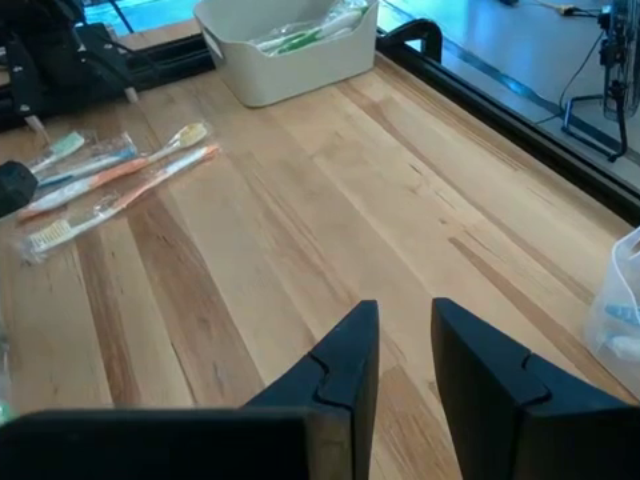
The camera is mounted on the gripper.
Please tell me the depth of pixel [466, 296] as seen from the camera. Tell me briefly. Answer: 311 mm, roughly.
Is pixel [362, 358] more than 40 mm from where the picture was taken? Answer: Yes
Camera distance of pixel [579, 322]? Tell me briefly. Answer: Roughly 286 mm.
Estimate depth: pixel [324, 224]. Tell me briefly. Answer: It's roughly 376 mm from the lens.
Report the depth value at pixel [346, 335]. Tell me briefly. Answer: The camera is 82 mm from pixel [346, 335].
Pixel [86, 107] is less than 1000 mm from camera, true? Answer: Yes
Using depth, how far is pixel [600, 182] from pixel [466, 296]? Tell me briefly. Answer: Roughly 170 mm.
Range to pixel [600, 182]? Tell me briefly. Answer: 351 mm from the camera.
